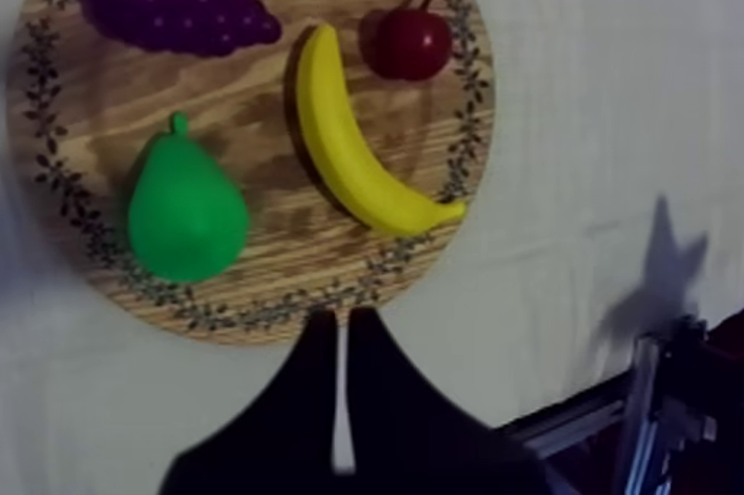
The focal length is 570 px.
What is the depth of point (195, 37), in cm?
31.6
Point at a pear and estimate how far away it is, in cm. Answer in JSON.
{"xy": [189, 213], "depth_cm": 31.3}
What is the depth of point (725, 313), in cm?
60.6
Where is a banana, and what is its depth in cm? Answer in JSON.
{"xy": [380, 200], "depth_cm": 37.4}
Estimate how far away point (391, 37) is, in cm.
36.7
